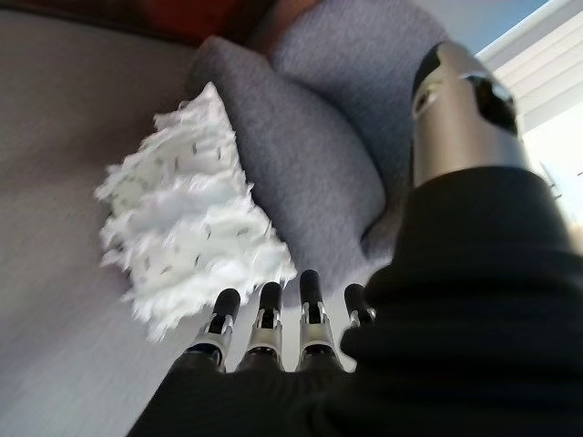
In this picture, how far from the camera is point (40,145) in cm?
Somewhere near 64.2 cm.
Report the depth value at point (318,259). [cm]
It's about 54.7 cm away.
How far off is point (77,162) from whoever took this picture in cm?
Somewhere near 68.0 cm.
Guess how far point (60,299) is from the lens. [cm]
Approximately 55.1 cm.
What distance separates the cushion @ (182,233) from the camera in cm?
It's roughly 49.2 cm from the lens.
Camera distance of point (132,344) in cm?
Approximately 59.9 cm.
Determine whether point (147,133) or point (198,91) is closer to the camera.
It looks like point (198,91) is nearer.
